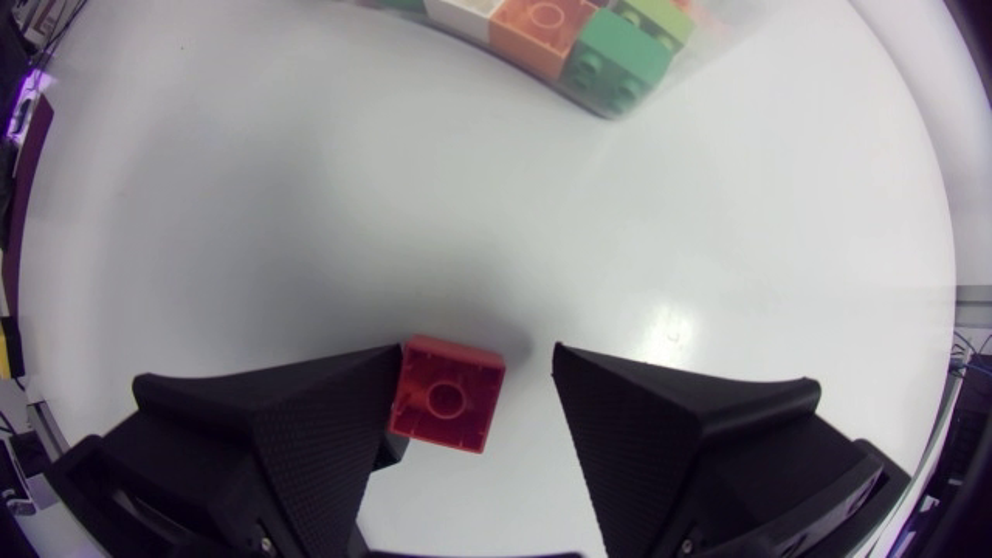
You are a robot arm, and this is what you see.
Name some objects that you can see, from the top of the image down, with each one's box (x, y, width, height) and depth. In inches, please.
green toy brick: [614, 0, 80, 51]; 3.8 in
orange toy brick: [490, 0, 108, 81]; 4.1 in
clear plastic container: [353, 0, 431, 118]; 3.8 in
green toy brick: [561, 9, 112, 107]; 3.9 in
red toy brick: [389, 335, 116, 118]; 4.3 in

